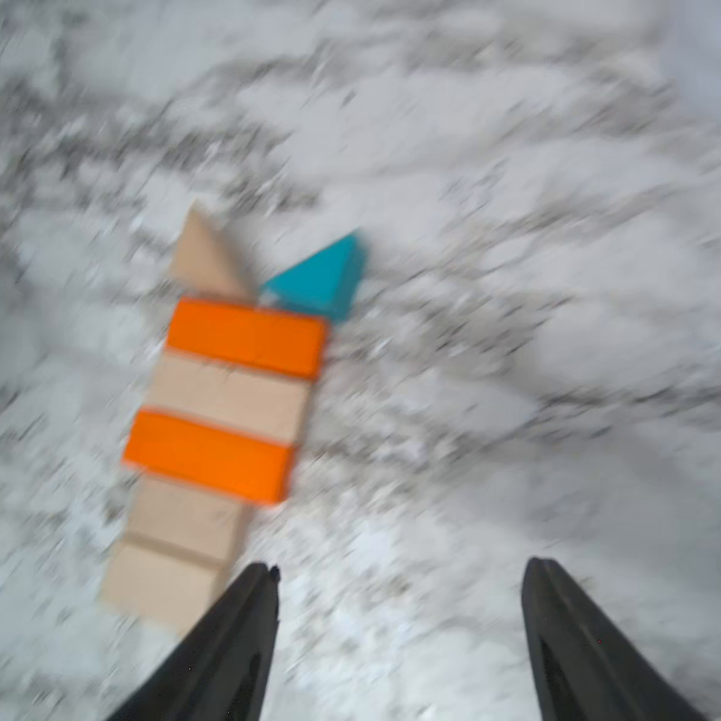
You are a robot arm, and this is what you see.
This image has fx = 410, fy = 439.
[request] Can you confirm the jaws are lined up with the small tan wooden block near [230, 396] to within 2 inches?
a: Yes
b: No
[reply] b
[request] Can you confirm the jaws are lined up with the teal triangle block near [314, 289] to within 1 inch?
a: Yes
b: No
[reply] b
[request] Quick one: depth of the teal triangle block near [314, 289]?
a: 1.9 inches
b: 3.9 inches
c: 7.9 inches
[reply] c
